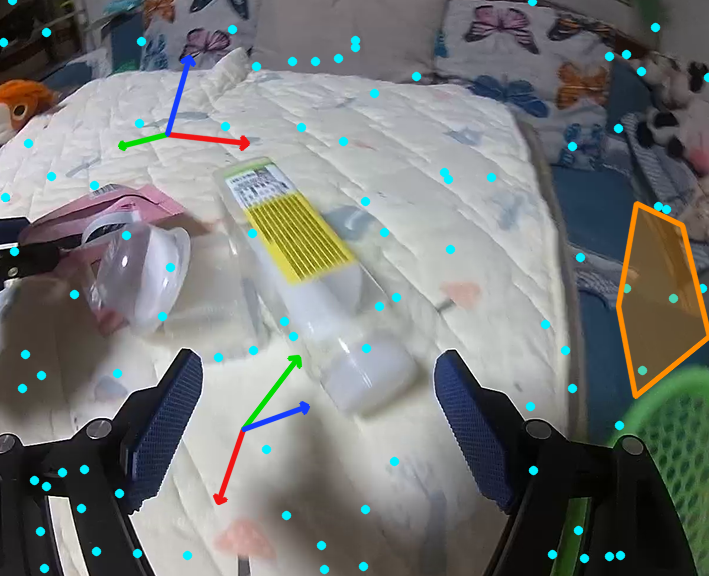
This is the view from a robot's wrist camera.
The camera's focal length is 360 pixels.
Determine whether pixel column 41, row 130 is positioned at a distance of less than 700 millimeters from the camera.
Yes.

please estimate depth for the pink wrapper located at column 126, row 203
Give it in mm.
~189 millimeters.

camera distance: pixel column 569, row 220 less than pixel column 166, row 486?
No.

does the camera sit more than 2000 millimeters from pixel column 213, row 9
No.

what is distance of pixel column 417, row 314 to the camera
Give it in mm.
~215 millimeters.

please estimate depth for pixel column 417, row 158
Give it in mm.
~321 millimeters.

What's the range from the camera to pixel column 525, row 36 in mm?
~752 millimeters.

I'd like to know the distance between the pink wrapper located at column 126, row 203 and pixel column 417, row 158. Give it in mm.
~249 millimeters.

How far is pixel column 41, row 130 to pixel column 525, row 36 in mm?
~1149 millimeters.

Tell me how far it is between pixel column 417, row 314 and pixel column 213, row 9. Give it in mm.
~1223 millimeters.

